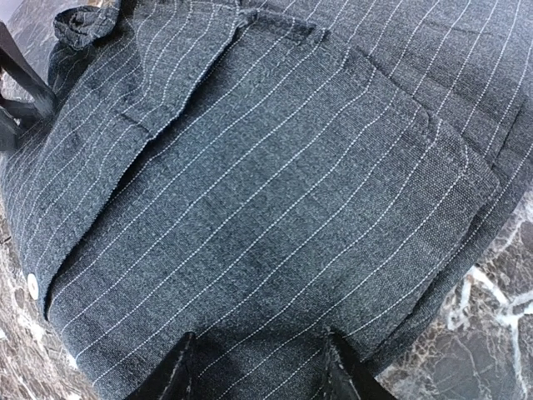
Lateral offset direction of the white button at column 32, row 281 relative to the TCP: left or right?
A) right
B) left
B) left
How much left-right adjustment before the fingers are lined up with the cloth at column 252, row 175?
Left: 0.3 cm
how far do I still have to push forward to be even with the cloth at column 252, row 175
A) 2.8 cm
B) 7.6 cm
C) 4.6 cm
C) 4.6 cm
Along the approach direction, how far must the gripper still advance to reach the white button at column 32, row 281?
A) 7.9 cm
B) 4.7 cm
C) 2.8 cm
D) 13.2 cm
C) 2.8 cm
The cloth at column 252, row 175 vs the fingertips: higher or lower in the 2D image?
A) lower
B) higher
B) higher
